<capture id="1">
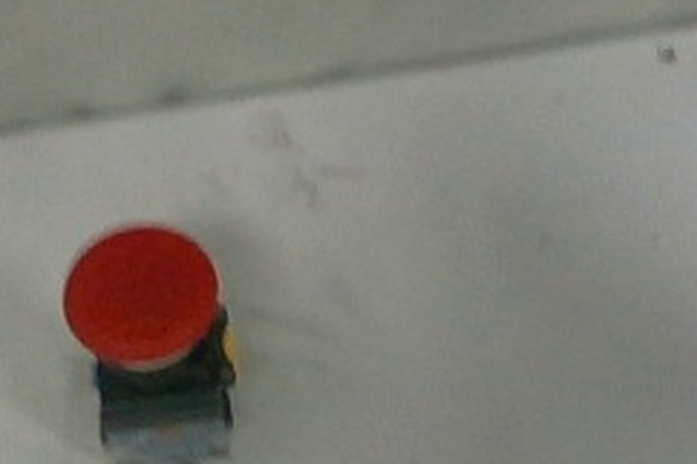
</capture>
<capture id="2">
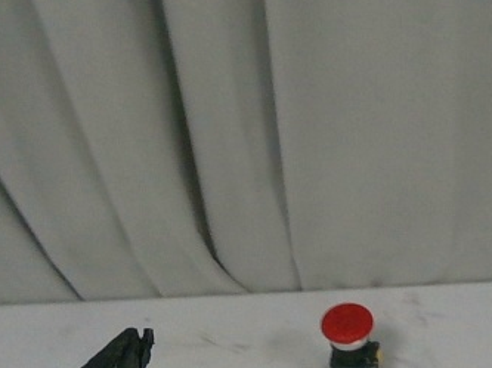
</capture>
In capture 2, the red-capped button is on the right.
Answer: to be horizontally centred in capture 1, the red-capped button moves right.
